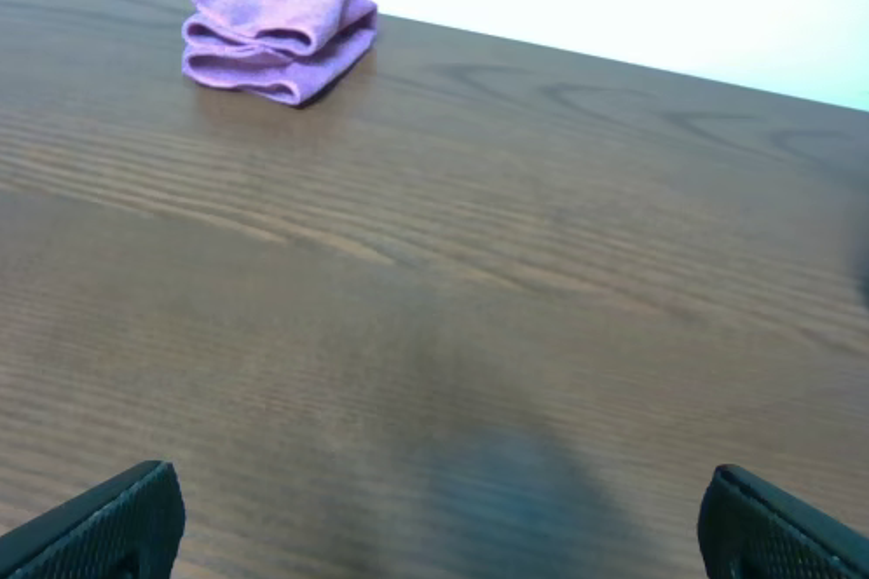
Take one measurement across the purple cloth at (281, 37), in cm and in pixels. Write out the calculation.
Physical size: about 12.8 cm
Endpoints: (189, 17), (357, 55)
Size in pixels = sqrt((357 - 189)^2 + (55 - 17)^2) = 172 px
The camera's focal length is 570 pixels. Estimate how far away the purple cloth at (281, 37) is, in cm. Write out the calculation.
Depth = focal length * physical size / size in pixels = 570 * 12.8 / 172 = 42.4 cm
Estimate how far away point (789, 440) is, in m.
0.277
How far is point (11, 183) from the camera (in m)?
0.322
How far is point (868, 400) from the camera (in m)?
0.302
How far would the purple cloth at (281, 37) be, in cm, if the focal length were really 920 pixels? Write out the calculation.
Depth = focal length * physical size / size in pixels = 920 * 12.8 / 172 = 68.5 cm
